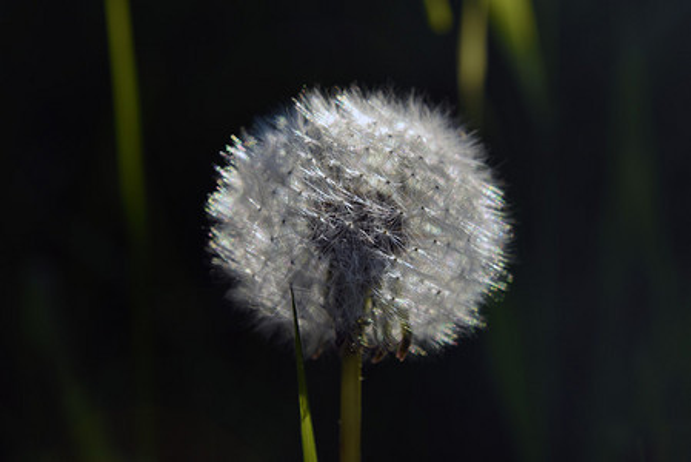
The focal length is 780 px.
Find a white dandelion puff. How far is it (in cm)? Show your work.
Pixel: (360, 224)
Edge pixels: (219, 184), (505, 261)
Apparent span = √((505 − 219)² + (261 − 184)²) = 296 px
True span ≈ 4.4 cm
Distance = focal length × true span / apparent span = 780 × 4.4 / 296 = 11.6 cm
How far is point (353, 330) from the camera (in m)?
0.11
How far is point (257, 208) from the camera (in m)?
0.12
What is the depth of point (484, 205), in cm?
12.3
